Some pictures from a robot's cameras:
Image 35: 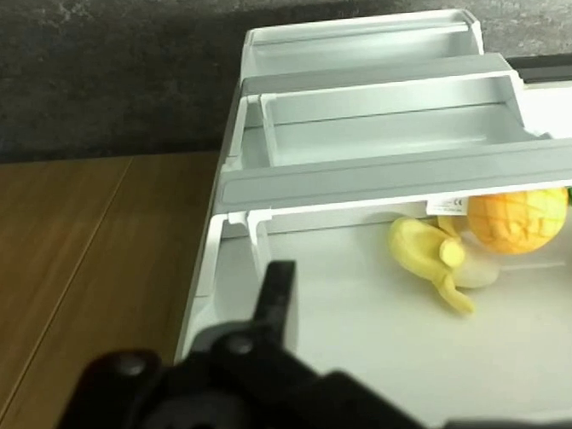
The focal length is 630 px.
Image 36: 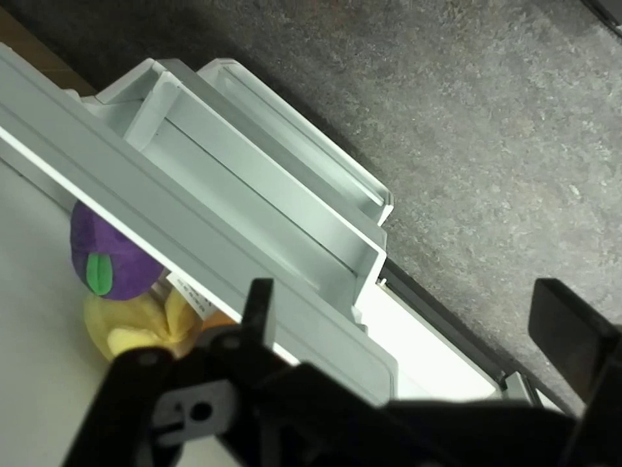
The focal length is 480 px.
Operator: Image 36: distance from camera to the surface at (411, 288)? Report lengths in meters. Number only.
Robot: 1.197
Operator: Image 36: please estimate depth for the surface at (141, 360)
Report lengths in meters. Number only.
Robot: 0.106
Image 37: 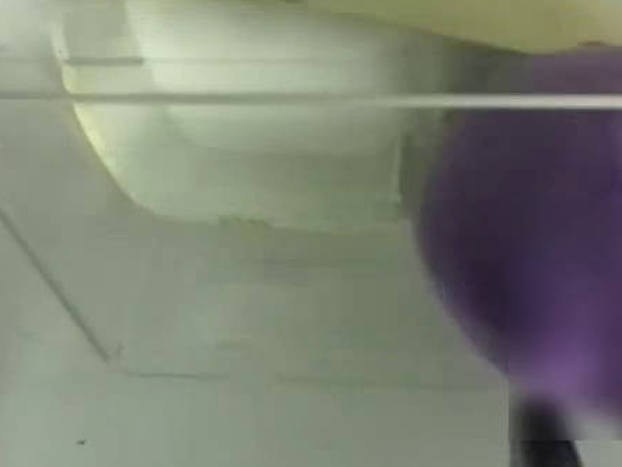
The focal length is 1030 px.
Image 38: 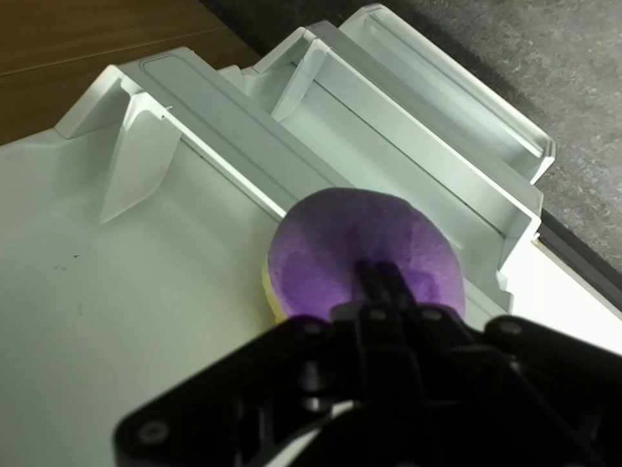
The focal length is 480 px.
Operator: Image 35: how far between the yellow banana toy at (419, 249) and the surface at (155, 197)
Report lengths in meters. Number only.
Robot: 0.812
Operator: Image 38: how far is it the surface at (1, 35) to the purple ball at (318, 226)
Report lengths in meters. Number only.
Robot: 0.851
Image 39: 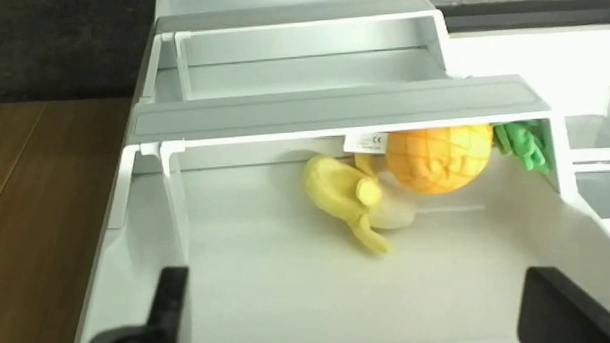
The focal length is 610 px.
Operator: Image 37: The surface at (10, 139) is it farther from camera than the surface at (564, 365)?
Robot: Yes.
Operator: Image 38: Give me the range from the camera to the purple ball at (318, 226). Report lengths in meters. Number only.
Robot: 0.177
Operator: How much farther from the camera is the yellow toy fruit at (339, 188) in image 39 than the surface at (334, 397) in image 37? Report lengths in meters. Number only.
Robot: 0.364
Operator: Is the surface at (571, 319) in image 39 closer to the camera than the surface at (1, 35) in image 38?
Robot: Yes.
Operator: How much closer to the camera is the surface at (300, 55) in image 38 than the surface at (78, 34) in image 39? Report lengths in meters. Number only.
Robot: 0.806
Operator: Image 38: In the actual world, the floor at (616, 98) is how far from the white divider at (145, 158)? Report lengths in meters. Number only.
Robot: 1.015
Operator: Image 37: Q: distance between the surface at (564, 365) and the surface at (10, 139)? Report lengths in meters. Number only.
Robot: 0.120
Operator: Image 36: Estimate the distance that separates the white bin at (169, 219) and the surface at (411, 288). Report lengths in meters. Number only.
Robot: 0.958
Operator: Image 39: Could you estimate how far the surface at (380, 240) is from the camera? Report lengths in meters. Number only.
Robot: 0.644
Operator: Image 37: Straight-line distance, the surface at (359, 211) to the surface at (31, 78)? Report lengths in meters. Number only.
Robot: 0.091
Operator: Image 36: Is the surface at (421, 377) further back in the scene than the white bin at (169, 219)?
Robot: Yes.
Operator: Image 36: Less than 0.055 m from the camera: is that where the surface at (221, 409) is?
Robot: No.
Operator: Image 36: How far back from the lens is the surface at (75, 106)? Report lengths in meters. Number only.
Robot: 0.348
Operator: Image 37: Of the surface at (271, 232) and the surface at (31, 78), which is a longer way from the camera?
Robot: surface at (271, 232)
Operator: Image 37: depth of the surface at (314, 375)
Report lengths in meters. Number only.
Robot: 0.277
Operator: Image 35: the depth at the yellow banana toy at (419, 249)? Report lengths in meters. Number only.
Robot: 0.649
